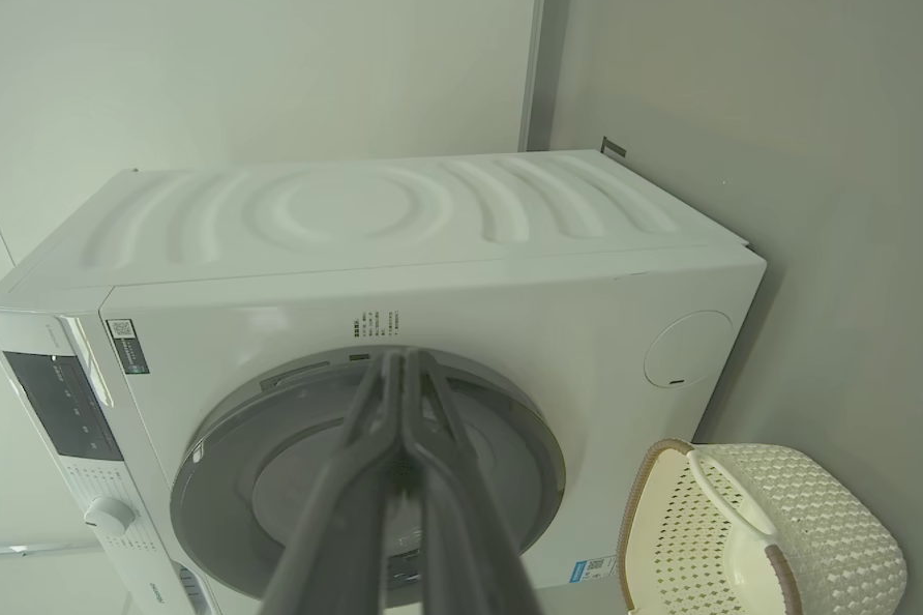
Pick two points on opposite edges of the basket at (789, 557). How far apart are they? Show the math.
Physical size ≈ 26.8 cm
Opposite edges: (620, 557), (901, 557)
Size in the image = 901 − 620 = 281 px
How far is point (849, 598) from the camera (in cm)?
38.0
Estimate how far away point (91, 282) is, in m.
0.48
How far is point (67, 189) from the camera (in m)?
0.95
